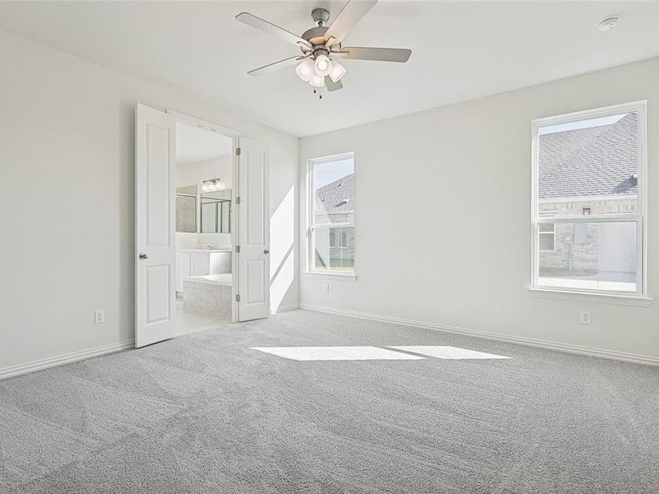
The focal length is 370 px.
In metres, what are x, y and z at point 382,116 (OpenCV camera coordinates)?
(0.67, -1.65, 4.74)

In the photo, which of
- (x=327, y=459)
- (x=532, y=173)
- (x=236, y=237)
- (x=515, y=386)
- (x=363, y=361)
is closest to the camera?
(x=327, y=459)

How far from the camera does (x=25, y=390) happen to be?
8.11 feet

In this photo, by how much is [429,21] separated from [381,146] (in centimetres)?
219

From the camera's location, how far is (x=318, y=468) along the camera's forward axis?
1.69m

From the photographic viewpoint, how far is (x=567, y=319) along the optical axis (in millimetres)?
3651

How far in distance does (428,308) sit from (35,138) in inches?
166

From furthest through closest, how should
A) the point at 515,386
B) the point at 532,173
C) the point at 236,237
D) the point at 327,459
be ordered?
the point at 236,237, the point at 532,173, the point at 515,386, the point at 327,459

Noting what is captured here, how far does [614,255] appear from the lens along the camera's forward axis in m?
3.51

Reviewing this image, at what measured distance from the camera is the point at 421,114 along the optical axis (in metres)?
4.55

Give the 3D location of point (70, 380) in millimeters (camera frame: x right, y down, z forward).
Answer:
(-1906, 983, 2658)

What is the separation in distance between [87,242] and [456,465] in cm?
329

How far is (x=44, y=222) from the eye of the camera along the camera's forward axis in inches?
116

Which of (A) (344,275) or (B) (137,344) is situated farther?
(A) (344,275)

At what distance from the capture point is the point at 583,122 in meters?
3.66

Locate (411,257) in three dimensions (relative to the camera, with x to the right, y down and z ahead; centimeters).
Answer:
(101, 13, 465)

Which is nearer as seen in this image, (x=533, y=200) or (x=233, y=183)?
(x=533, y=200)

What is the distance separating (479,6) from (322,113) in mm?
2312

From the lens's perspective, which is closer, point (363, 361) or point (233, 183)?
point (363, 361)

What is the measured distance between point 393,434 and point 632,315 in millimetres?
2693

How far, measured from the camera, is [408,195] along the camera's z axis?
15.3 ft

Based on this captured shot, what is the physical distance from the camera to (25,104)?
2.82 metres

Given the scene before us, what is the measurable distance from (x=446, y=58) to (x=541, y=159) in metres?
1.50
